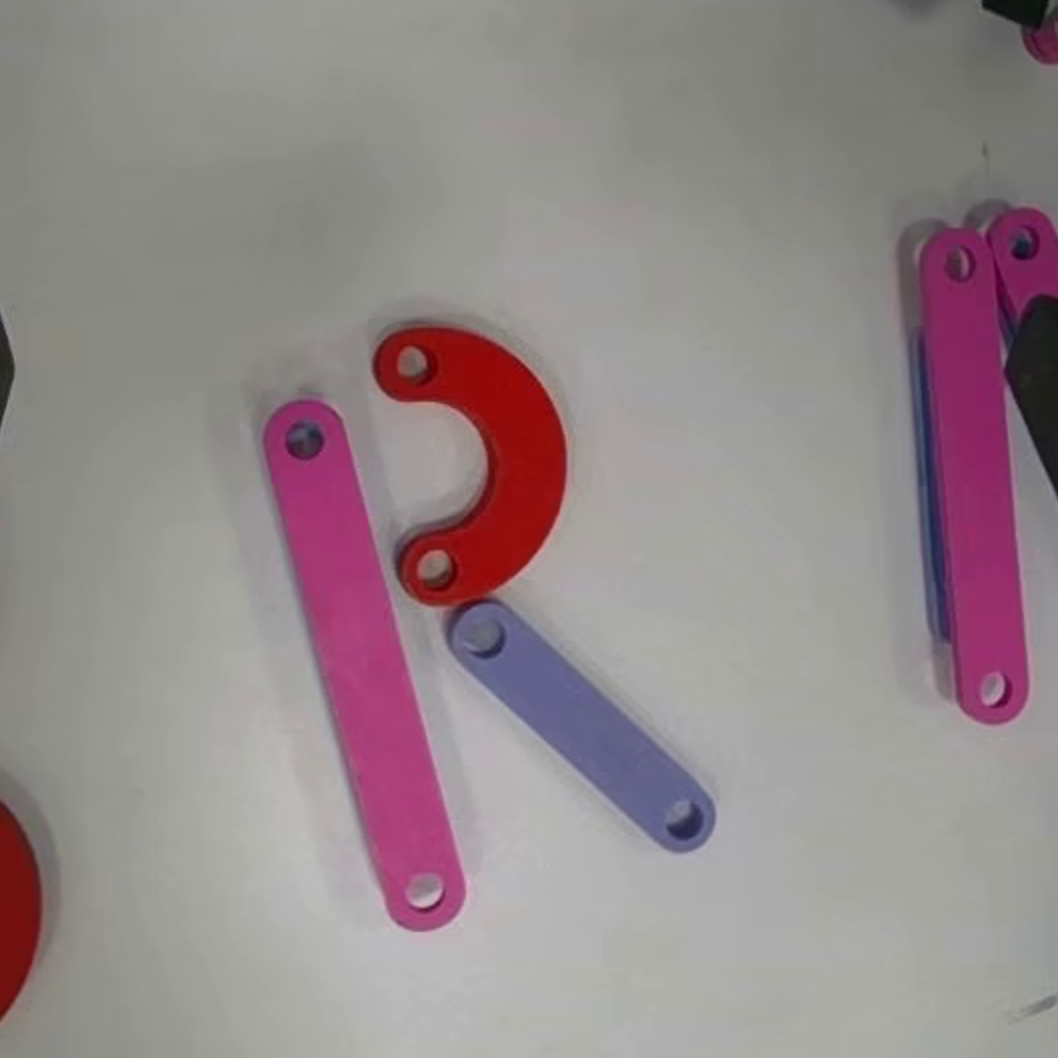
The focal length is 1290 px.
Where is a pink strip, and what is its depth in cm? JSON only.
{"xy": [313, 471], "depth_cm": 30.6}
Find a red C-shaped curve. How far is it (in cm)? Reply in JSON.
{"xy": [445, 367], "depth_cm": 31.8}
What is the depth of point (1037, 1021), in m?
0.350
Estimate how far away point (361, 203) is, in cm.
32.0
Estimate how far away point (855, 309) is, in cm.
34.2
